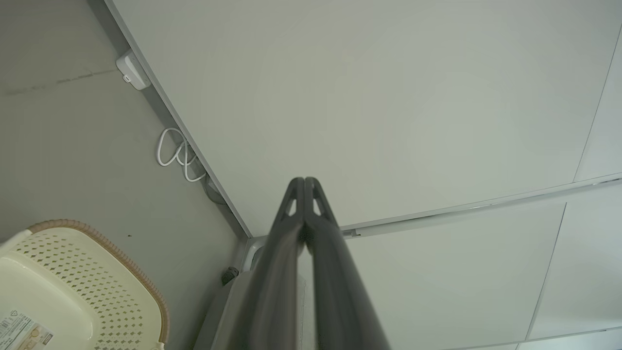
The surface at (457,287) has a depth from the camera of 107.2cm.
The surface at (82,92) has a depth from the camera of 51.9cm.
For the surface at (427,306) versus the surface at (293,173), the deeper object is the surface at (427,306).
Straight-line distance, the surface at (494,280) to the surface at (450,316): 33.5cm.
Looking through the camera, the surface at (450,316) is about 120.4cm away.
